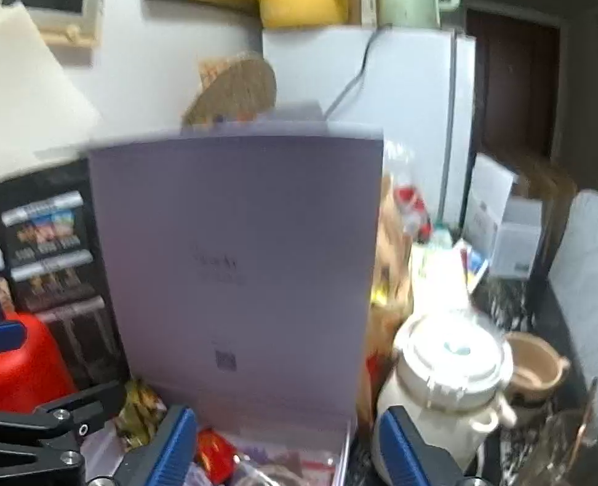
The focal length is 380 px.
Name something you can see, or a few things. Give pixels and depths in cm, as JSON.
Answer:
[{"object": "white fridge", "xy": [395, 95], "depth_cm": 81.7}]

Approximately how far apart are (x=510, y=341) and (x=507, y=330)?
151mm

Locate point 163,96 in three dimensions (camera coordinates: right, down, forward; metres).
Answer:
(-0.264, -0.303, 0.688)

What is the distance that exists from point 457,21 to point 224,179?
3.70 metres

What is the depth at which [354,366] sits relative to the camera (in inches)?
10.83

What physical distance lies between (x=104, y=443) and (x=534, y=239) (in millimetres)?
713

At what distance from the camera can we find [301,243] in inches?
9.87

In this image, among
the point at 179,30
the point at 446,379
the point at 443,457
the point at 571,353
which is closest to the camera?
the point at 443,457

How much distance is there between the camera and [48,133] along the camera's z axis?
1.394 feet

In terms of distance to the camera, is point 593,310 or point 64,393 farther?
point 593,310

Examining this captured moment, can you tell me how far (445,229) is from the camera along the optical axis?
0.73 meters

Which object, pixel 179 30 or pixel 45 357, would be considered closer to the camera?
pixel 45 357

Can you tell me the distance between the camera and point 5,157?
36.6 cm

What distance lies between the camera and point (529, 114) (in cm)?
297.3

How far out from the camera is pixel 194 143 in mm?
242

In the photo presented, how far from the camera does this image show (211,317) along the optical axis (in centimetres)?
28.7

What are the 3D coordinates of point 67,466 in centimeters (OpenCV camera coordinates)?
(-7.0, 6.3, 8.3)

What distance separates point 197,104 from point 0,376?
396 millimetres
